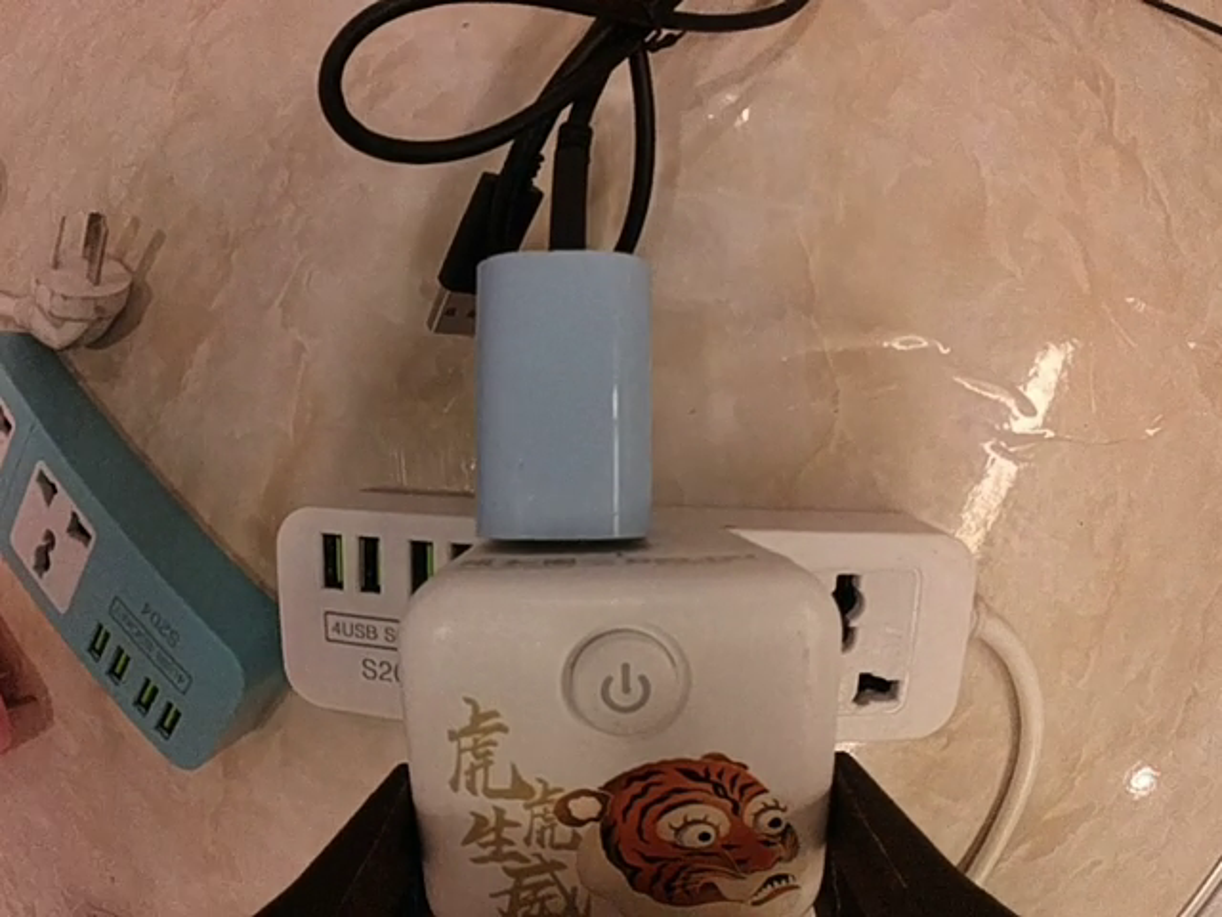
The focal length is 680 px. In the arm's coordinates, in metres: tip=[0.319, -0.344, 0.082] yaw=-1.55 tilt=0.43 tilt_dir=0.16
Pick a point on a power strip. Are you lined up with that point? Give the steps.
Power strip: at (354, 562)
Where the gripper would land: (621, 794)
Offset right in the image ≈ -0.062 m
Offset up in the image ≈ 0.028 m
Image right, in the arm's axes = (cos(yaw), sin(yaw)) = (cos(-1.55), sin(-1.55)) = (0.021, -1.000)
Image up, in the arm's axes = (-sin(yaw), cos(yaw)) = (1.000, 0.021)
Move = offset right * image right + offset up * image up = -0.062 * (0.021, -1.000) + 0.028 * (1.000, 0.021) = (0.027, 0.063) m
Goal = tip + move = (0.319, -0.344) + (0.027, 0.063) = (0.346, -0.281) m
Distance to move = sqrt(0.027^2 + 0.063^2) = 0.069 m
Lined up (within 0.02 m)? 0.069 >= 0.02, so no
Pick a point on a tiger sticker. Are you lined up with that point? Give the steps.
Tiger sticker: at (694, 839)
Where the gripper would land: (621, 794)
Offset right in the image ≈ 0.010 m
Offset up in the image ≈ 0.004 m
Image right, in the arm's axes = (cos(yaw), sin(yaw)) = (cos(-1.55), sin(-1.55)) = (0.021, -1.000)
Image up, in the arm's axes = (-sin(yaw), cos(yaw)) = (1.000, 0.021)
Move = offset right * image right + offset up * image up = 0.010 * (0.021, -1.000) + 0.004 * (1.000, 0.021) = (0.004, -0.010) m
Goal = tip + move = (0.319, -0.344) + (0.004, -0.010) = (0.323, -0.354) m
Distance to move = sqrt(0.004^2 + (-0.010)^2) = 0.011 m
Lined up (within 0.02 m)? 0.011 < 0.02, so yes
